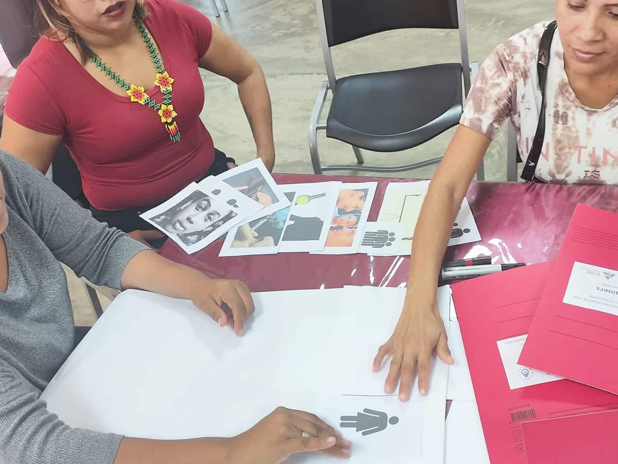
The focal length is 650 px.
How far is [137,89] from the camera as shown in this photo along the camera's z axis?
1.57m

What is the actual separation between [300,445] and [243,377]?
0.19 m

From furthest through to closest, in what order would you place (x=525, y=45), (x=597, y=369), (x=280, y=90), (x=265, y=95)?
1. (x=280, y=90)
2. (x=265, y=95)
3. (x=525, y=45)
4. (x=597, y=369)

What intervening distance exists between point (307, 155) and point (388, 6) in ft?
2.76

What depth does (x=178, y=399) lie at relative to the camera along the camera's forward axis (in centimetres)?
96

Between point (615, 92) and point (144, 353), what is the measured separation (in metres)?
0.96

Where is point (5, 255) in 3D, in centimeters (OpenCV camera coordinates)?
(-53, 4, 113)

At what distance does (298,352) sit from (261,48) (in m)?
2.98

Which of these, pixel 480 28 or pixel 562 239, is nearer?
pixel 562 239

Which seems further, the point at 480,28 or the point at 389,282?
the point at 480,28

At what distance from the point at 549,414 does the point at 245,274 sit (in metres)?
0.58

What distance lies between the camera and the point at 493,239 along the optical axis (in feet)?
3.58

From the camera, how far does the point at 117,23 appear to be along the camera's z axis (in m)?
1.50

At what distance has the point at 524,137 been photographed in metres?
1.34

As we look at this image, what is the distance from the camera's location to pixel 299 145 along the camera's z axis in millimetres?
2845

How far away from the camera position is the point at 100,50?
62.0 inches

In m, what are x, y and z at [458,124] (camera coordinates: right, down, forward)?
(0.32, -0.23, 1.40)

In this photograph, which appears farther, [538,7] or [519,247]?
[538,7]

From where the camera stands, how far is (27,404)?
89 cm

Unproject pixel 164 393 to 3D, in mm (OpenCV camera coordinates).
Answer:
(-218, 244, 977)

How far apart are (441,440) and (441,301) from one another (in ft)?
0.81

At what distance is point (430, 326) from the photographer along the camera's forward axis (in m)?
0.92

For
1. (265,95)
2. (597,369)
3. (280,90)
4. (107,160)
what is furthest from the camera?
(280,90)
